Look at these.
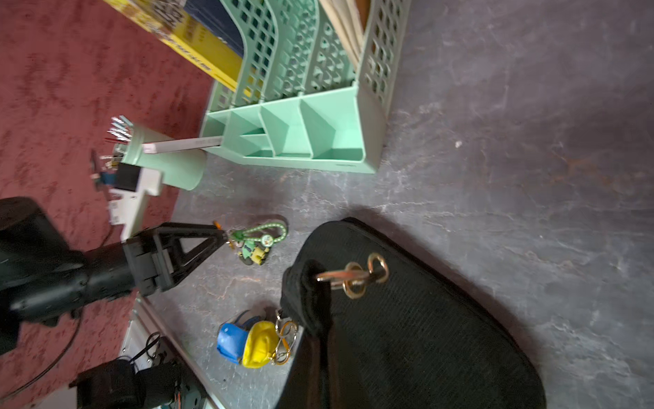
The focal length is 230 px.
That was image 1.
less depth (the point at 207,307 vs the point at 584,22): the point at 584,22
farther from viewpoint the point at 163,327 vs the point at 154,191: the point at 163,327
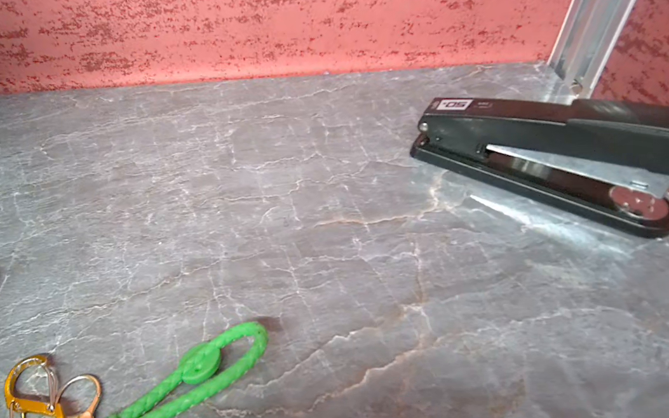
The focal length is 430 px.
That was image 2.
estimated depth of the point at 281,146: 33.2 centimetres
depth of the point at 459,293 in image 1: 22.0 centimetres
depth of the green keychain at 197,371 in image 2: 19.1 centimetres
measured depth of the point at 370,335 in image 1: 25.7 centimetres
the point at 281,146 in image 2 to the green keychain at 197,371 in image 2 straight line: 18.4 centimetres
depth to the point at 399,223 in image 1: 28.4 centimetres
